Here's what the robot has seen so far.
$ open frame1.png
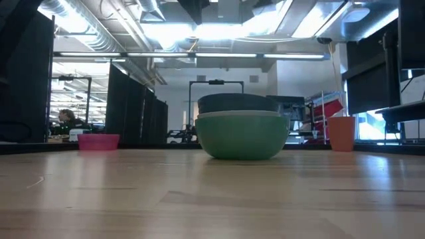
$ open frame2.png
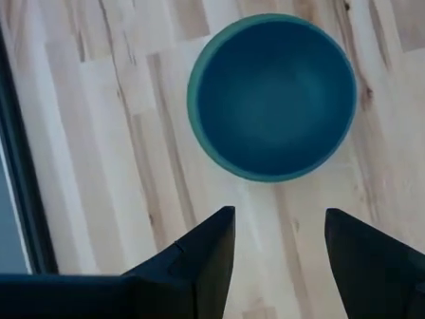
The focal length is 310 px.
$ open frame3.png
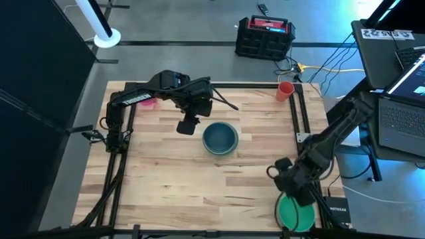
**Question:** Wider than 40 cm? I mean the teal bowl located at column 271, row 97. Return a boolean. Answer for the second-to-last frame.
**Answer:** false

